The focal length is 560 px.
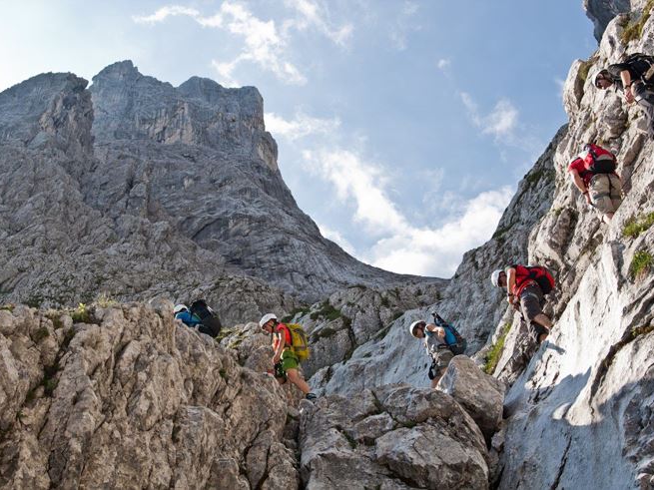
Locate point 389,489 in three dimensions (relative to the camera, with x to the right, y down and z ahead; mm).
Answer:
(1298, 5055, 11532)

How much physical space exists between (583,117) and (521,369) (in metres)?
15.0

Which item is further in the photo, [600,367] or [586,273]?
[586,273]

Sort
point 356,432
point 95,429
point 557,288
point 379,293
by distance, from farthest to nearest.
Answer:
point 379,293
point 557,288
point 356,432
point 95,429

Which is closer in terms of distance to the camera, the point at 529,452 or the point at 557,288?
the point at 529,452

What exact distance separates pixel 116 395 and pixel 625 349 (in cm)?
992

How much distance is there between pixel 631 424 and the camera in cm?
933

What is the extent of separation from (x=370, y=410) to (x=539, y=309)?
19.0ft

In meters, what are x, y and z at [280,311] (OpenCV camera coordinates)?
(-6.28, 8.93, 74.28)

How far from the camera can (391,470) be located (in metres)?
12.0

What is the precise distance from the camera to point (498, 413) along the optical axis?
1401 centimetres

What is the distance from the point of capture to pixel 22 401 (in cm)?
994

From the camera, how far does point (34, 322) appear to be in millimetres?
11212

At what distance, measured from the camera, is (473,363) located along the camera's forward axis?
50.5 ft

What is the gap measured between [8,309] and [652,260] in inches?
516

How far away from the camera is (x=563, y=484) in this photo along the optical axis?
10.2 metres

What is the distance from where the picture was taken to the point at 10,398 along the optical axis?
969 cm

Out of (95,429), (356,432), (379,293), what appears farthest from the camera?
(379,293)

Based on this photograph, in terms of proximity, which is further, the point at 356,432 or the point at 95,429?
the point at 356,432

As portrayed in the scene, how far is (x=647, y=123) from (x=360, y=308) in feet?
126

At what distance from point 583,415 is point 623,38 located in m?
20.0

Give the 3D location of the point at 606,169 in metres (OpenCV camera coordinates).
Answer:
(8.12, -2.20, 16.31)

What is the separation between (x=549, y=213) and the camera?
878 inches
